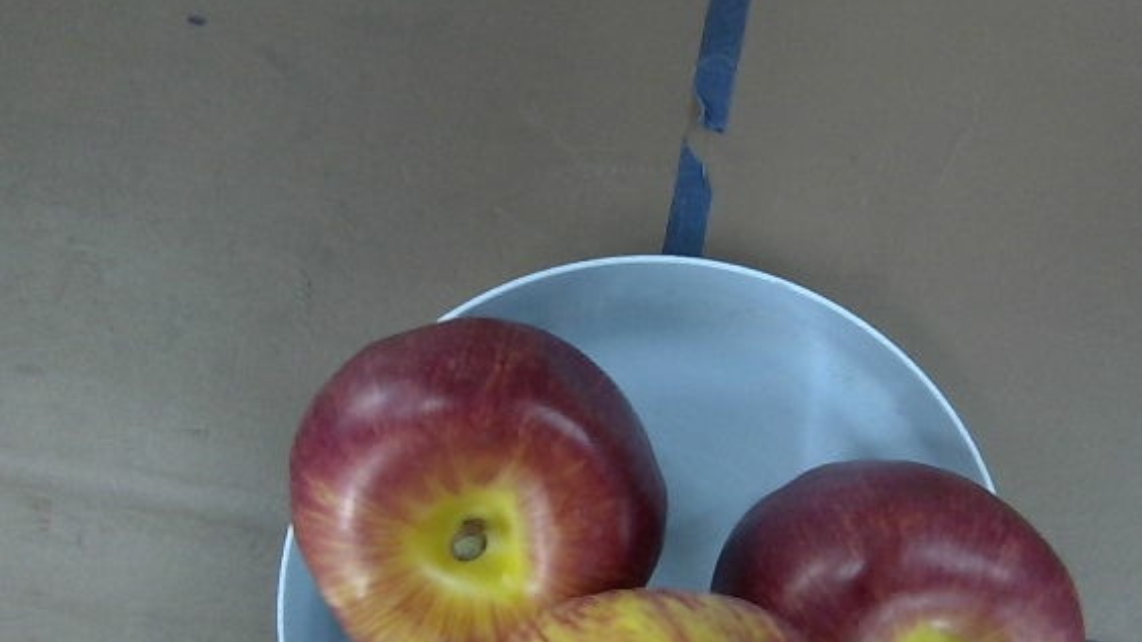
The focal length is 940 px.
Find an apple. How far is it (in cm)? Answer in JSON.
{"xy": [474, 474], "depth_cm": 17.4}
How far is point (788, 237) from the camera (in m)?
0.240
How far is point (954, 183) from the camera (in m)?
0.240
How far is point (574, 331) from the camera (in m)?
0.229
